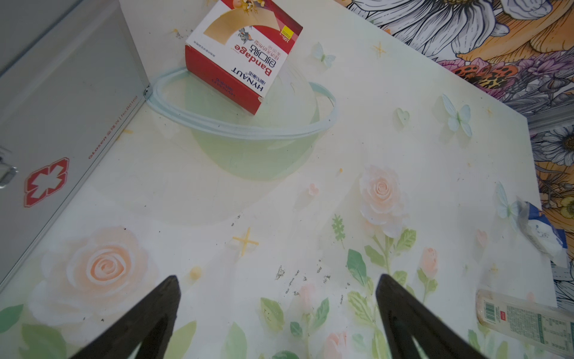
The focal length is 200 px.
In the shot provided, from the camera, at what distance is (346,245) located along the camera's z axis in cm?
30.3

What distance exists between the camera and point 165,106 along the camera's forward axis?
24.6 centimetres

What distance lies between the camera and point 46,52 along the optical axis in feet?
0.373

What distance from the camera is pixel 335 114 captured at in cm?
34.2

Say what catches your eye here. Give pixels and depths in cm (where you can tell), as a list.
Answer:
- labelled bottle (528, 323)
- translucent bowl (329, 118): 33.5 cm
- grey first-aid case (62, 124): 14.6 cm

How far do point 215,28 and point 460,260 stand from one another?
1.811 ft

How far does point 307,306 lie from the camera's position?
0.265m

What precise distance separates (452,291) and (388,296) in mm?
415

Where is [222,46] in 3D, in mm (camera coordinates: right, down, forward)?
(-69, -140, 237)

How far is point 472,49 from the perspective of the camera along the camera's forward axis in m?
0.447

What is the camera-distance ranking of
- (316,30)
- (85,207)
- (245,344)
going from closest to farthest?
(85,207)
(245,344)
(316,30)

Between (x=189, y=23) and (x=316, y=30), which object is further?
(x=316, y=30)

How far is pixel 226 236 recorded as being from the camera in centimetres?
24.5

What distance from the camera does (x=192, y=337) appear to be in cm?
21.5

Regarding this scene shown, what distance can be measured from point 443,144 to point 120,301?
0.593 metres

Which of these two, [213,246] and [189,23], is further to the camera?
[189,23]

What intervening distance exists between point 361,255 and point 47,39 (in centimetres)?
37.3

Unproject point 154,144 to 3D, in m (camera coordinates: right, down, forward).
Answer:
(-0.147, -0.031, 0.234)
